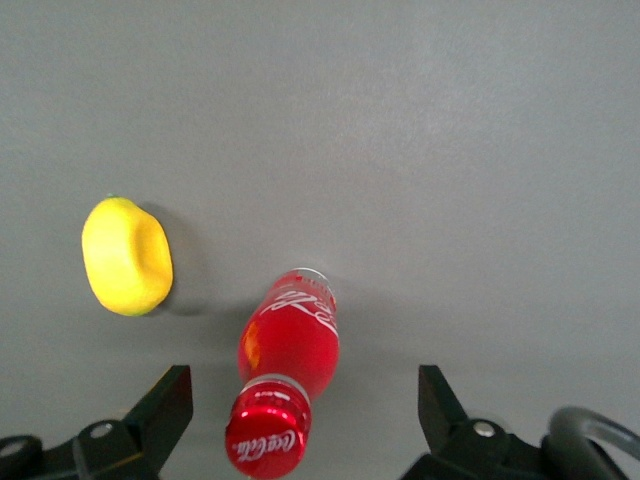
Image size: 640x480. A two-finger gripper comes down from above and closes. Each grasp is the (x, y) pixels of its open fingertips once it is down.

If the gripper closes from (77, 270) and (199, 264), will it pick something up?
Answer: Yes

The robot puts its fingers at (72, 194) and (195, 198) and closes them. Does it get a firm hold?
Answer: No

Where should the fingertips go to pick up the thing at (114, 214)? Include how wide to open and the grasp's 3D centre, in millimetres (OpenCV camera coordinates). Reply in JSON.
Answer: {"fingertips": [[96, 201], [169, 308]], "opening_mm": 90, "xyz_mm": [-134, 11, 269]}

